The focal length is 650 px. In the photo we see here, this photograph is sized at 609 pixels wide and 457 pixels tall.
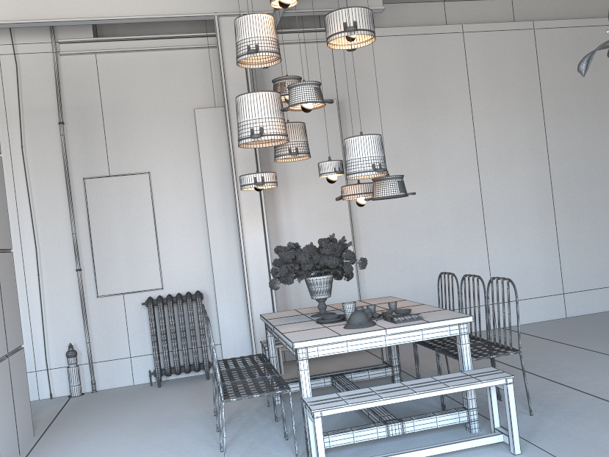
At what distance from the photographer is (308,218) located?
758 centimetres

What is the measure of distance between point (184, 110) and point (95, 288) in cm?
223

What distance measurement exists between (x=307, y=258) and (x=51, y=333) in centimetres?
367

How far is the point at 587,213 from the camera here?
8.44 meters

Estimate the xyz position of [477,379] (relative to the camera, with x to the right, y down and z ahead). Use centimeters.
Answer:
(104, 91, 389)

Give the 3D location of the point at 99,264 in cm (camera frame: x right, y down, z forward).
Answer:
(-227, 40, 730)

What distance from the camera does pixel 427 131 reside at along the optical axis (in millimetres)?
8056

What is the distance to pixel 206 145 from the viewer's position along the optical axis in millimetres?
7387

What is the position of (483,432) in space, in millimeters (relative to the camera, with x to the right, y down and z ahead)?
(1204, 1375, 4346)

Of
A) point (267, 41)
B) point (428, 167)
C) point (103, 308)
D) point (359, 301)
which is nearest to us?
point (267, 41)

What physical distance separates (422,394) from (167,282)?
4306mm

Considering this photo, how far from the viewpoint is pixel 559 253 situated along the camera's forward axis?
8.34m

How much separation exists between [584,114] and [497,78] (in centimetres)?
130

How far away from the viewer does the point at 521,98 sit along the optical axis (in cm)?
831

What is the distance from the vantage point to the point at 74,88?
7.31m

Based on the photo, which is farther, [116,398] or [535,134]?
[535,134]

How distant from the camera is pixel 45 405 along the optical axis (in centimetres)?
681

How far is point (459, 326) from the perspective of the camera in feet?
14.3

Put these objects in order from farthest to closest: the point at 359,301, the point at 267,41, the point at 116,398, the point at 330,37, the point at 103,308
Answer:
the point at 103,308, the point at 116,398, the point at 359,301, the point at 330,37, the point at 267,41

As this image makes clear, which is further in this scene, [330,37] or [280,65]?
[280,65]

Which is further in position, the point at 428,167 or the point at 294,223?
the point at 428,167

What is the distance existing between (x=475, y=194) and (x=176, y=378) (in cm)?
425

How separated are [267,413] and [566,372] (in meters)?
2.63
